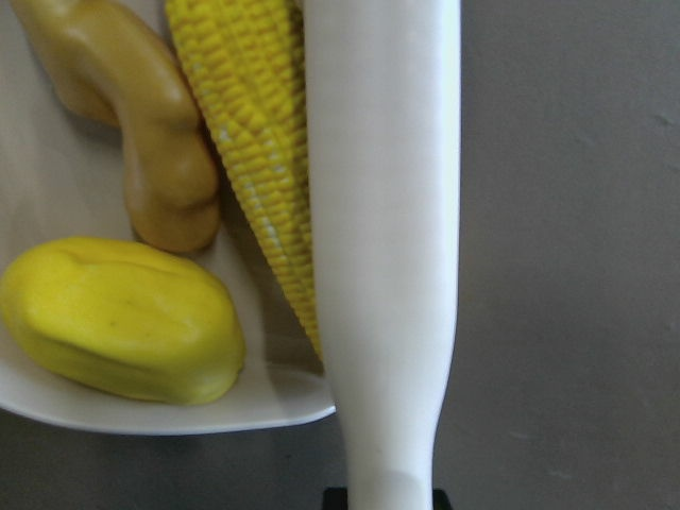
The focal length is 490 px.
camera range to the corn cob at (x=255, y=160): 13.8 cm
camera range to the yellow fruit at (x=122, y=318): 17.6 cm
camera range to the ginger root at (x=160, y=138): 16.6 cm
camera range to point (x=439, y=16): 10.7 cm
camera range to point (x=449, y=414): 24.2 cm
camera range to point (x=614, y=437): 24.3 cm
